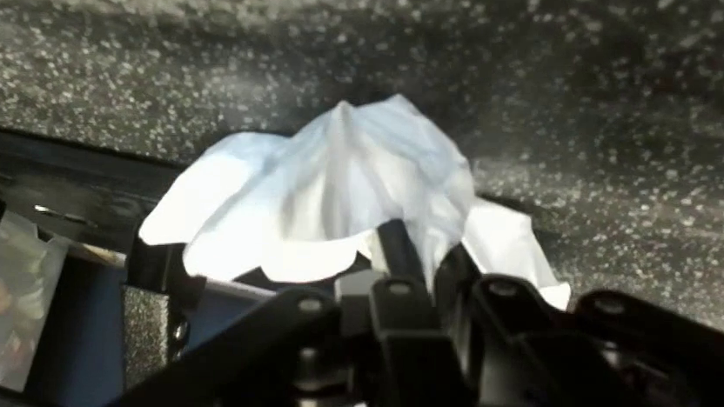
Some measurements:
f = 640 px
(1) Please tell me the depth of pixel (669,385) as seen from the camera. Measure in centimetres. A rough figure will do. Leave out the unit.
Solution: 12
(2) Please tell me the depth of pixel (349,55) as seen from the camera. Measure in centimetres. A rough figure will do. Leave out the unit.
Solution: 14
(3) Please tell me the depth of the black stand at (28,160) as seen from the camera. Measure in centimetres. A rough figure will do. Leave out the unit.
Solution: 24
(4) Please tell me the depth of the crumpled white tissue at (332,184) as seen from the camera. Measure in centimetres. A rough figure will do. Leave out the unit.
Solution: 16
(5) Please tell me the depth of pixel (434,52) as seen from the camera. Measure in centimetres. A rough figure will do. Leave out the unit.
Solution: 13
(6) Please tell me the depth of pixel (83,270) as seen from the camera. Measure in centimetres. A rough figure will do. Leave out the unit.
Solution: 54
